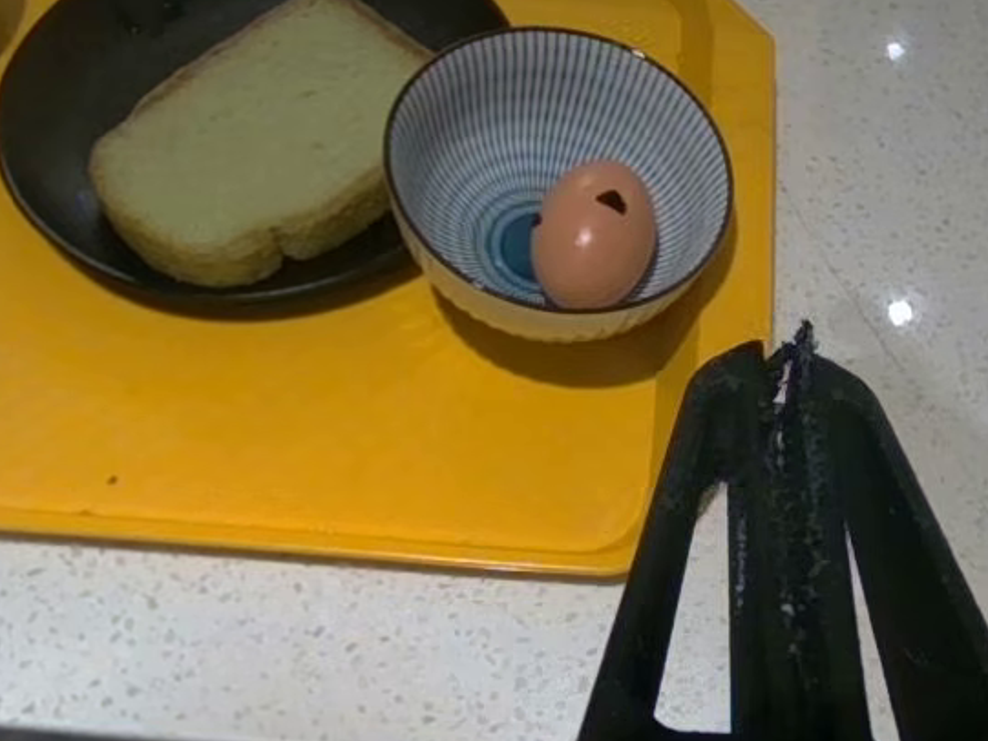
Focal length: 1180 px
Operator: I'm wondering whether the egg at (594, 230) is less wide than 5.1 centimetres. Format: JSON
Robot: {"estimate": true}
